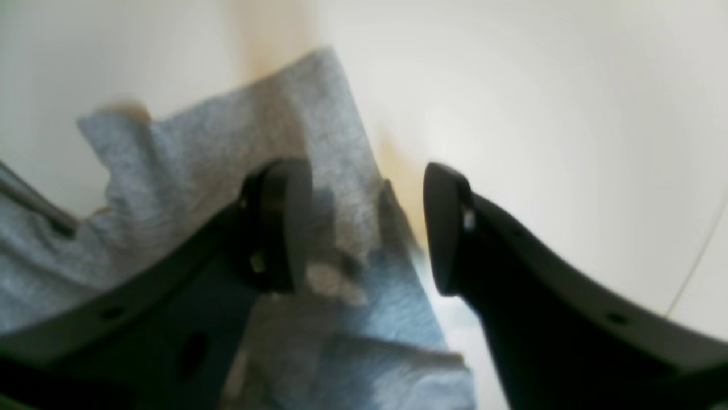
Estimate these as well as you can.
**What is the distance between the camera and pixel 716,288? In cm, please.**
17.8

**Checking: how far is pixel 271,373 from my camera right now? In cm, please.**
16.8

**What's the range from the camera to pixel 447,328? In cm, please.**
17.2

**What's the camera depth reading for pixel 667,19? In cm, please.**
17.6

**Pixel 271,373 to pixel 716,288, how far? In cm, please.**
25.9

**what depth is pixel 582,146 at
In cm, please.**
17.6

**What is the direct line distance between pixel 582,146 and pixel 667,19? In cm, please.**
9.1

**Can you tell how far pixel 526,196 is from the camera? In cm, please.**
17.4

